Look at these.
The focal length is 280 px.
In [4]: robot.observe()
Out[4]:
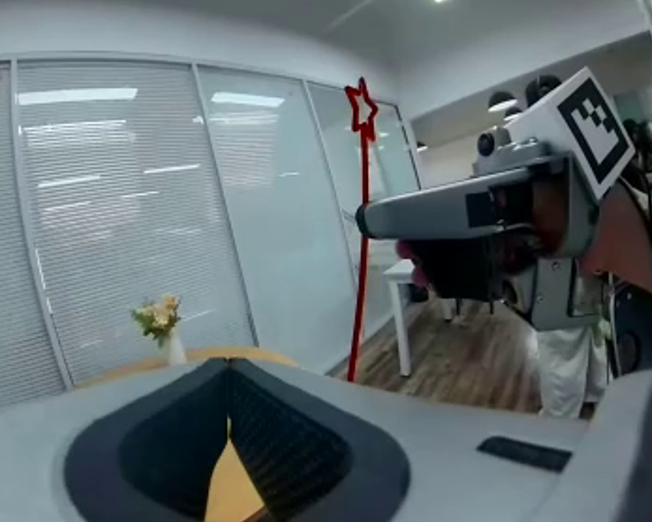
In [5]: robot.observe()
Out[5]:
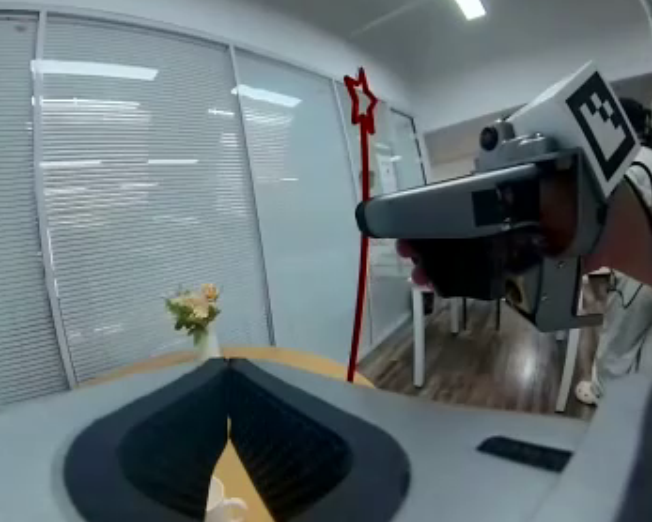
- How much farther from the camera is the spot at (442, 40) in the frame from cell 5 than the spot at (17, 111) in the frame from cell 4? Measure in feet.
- 7.8 ft
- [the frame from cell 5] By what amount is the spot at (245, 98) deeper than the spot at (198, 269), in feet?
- about 0.6 ft
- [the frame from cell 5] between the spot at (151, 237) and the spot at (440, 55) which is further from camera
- the spot at (440, 55)
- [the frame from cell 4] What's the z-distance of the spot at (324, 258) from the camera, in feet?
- about 7.3 ft
